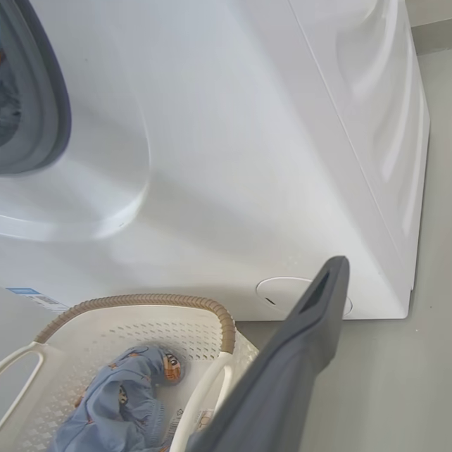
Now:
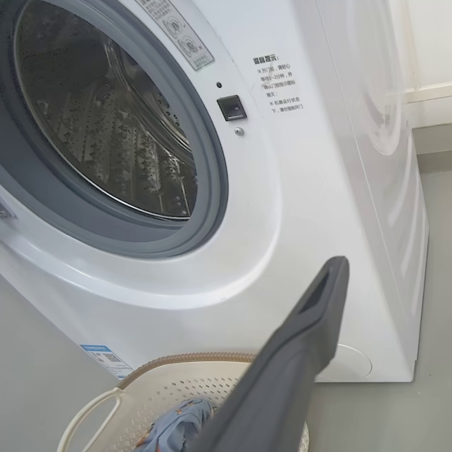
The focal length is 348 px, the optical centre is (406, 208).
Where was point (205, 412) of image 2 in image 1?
[154, 363]
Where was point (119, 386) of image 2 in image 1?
[37, 339]
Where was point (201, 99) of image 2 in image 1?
out of view
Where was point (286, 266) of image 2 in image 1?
[183, 176]
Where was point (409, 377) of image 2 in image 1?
[402, 313]
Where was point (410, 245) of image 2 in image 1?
[397, 139]
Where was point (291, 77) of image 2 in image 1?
out of view
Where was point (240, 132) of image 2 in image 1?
out of view
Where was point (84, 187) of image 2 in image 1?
out of view
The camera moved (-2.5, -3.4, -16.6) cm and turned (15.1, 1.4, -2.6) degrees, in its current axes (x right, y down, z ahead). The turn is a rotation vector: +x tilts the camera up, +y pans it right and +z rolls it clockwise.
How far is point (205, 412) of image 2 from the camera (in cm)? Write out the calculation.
Same point in image 1: (154, 363)
Lens distortion: too large to triangulate
Estimated depth ≈ 49.8 cm
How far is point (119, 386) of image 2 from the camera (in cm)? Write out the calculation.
Same point in image 1: (37, 339)
Lens distortion: too large to triangulate
Estimated depth ≈ 47.9 cm
